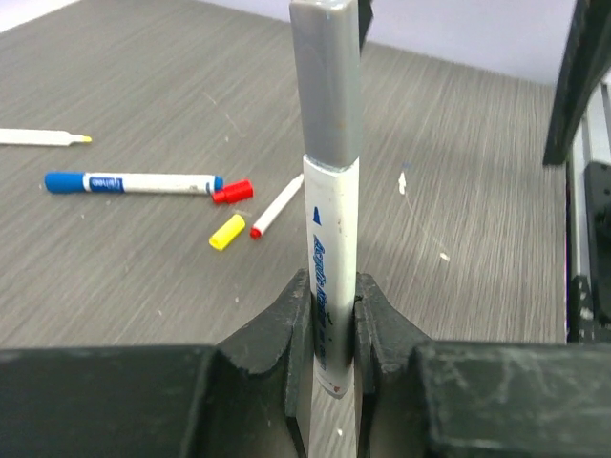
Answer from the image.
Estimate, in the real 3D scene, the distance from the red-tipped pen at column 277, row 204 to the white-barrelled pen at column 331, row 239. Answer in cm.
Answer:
25.4cm
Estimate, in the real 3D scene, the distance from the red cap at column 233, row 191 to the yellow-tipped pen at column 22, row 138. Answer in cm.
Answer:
21.2cm
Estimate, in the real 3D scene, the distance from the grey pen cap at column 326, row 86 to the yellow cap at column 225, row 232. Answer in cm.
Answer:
26.0cm
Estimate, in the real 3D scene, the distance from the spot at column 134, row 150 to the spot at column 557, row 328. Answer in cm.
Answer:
39.1cm
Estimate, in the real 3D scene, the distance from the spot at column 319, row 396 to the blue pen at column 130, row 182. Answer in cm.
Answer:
23.3cm
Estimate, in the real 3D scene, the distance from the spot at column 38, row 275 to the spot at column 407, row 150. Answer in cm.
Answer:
33.2cm
